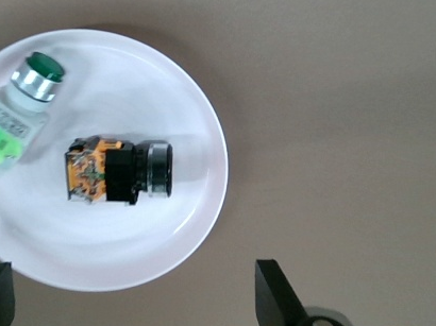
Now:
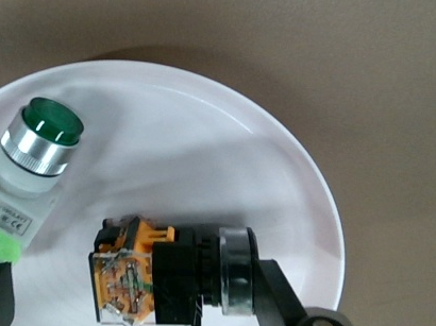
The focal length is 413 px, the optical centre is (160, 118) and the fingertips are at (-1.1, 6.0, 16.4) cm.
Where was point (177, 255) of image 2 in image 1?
[121, 155]
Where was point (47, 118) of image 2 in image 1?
[42, 64]
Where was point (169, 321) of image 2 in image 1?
[114, 198]
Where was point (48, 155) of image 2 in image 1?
[43, 87]
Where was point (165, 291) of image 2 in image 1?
[112, 178]
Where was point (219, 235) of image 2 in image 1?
[149, 147]
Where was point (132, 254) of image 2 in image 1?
[92, 153]
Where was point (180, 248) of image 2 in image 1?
[123, 151]
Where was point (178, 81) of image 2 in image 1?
[130, 47]
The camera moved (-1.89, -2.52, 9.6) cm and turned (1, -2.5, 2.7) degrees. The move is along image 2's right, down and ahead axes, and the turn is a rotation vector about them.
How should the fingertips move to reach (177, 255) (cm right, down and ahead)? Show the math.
Same point in image 1: (121, 155)
Lens distortion: small
Corrected for the turn = (121, 155) rotated by (-1, 2.5, -2.7) degrees = (141, 164)
Parallax in y = 164 − 255 = -91 px
Pixels from centre = 164 − 118 = 46 px
Depth = (focal length × move down − pixels from centre × move ahead) / parallax = (413 × (-2.52) − 46 × 9.6) / (-91) = (-1040.76 − 441.6) / (-91) = -1482.36 / (-91) = 16.3 cm
Right of the camera = (x − centre x) × depth / focal length = (177 − 160) × 16.3 / 413 = 0.7 cm
Down from the camera = (y − centre y) × depth / focal length = (255 − 118) × 16.3 / 413 = 5.4 cm
Offset = (right, down, depth) − fingertips = (0.7, 5.4, 16.3) − (-1.1, 6.0, 16.4) = (1.8, -0.6, -0.1) cm
Between the fingers? yes
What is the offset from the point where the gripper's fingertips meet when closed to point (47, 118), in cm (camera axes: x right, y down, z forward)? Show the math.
Same point in image 1: (42, 64)
Lens distortion: small
Corrected for the turn = (42, 64) rotated by (-1, 2.5, -2.7) degrees = (59, 77)
Parallax in y = 77 − 118 = -41 px
Pixels from centre = 77 − 118 = -41 px
Depth = (focal length × move down − pixels from centre × move ahead) / parallax = (413 × (-2.52) − (-41) × 9.6) / (-41) = (-1040.76 − (-393.6)) / (-41) = -647.16 / (-41) = 15.8 cm
Right of the camera = (x − centre x) × depth / focal length = (47 − 160) × 15.8 / 413 = -4.3 cm
Down from the camera = (y − centre y) × depth / focal length = (118 − 118) × 15.8 / 413 = 0.0 cm
Offset = (right, down, depth) − fingertips = (-4.3, 0.0, 15.8) − (-1.1, 6.0, 16.4) = (-3.2, -6.0, -0.6) cm
Between the fingers? no
